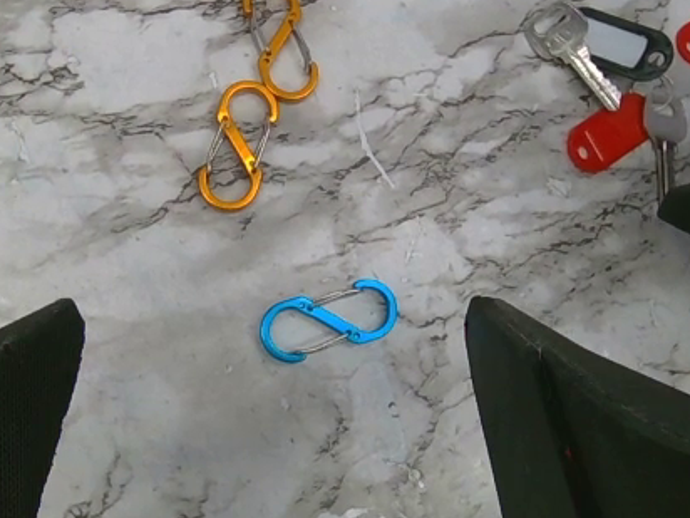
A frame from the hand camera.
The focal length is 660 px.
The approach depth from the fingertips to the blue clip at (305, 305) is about 51 mm.
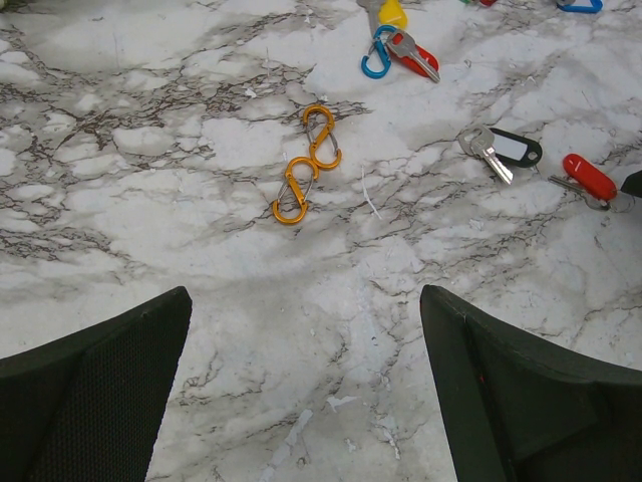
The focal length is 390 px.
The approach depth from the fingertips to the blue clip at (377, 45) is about 244 mm.
